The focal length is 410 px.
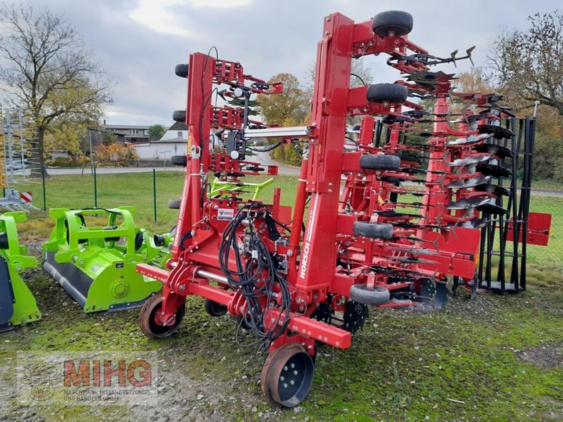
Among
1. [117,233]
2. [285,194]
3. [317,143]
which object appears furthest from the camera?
[285,194]

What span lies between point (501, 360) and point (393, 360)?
1.14m

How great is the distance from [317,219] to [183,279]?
5.25 feet

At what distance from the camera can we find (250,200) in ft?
14.5

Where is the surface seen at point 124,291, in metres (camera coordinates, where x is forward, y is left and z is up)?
(5.00, 1.90, -0.98)

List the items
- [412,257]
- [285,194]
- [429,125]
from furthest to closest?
[285,194] → [429,125] → [412,257]

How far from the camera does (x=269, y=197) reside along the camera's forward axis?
17.8 metres

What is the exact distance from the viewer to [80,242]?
5.64m

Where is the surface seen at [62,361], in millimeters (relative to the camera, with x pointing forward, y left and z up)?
(3875, 2053, -1409)

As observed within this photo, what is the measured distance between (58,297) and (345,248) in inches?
154

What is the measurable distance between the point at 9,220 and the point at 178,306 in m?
2.33

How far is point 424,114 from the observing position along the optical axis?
4.79 metres

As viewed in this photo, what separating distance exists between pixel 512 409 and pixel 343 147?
253cm

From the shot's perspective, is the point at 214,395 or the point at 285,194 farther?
the point at 285,194

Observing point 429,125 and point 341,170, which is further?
point 429,125

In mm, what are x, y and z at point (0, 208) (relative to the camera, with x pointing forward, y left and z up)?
(12586, 8571, 74)

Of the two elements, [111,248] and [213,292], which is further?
[111,248]

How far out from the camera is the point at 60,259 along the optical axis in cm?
498

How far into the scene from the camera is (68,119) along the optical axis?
2739 centimetres

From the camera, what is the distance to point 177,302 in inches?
171

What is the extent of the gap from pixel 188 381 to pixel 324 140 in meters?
2.36

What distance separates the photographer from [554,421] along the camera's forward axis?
324 cm

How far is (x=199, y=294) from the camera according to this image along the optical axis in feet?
13.1
